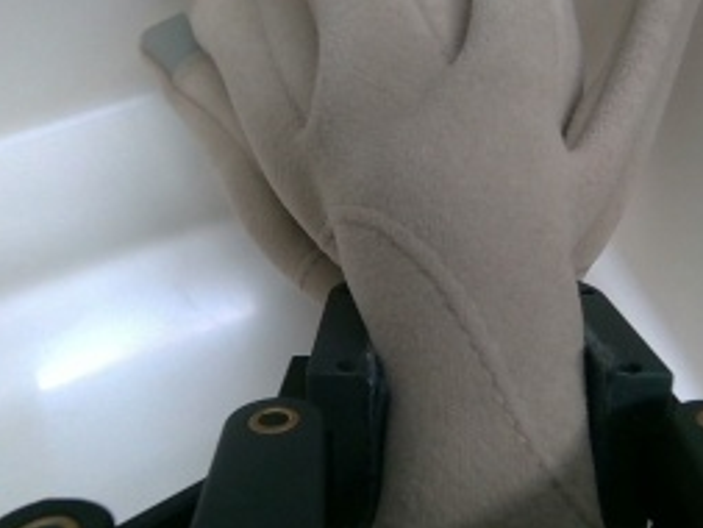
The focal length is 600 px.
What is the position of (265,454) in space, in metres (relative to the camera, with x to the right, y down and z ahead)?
(-0.009, 0.021, 0.066)

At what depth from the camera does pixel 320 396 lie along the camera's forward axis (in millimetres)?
76

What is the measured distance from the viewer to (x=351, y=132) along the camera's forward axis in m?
0.09

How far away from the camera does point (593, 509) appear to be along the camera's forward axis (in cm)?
7.0

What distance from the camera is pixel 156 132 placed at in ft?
0.66

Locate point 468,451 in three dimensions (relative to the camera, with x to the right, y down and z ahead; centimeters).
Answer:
(1.5, 2.3, 7.3)

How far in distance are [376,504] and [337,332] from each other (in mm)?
24

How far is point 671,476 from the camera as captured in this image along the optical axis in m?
0.06

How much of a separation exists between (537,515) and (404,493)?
0.055 ft

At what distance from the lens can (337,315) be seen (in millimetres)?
93

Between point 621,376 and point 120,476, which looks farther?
point 120,476

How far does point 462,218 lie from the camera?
82 millimetres

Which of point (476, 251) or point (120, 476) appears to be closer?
point (476, 251)

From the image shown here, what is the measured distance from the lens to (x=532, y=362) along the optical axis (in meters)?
0.08

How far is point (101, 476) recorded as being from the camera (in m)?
0.17

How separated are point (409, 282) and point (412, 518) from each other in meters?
0.03

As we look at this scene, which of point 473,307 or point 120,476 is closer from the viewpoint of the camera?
point 473,307

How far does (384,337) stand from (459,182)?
2.4 centimetres

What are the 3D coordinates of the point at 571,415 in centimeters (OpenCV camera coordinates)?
(2.8, 1.9, 7.4)
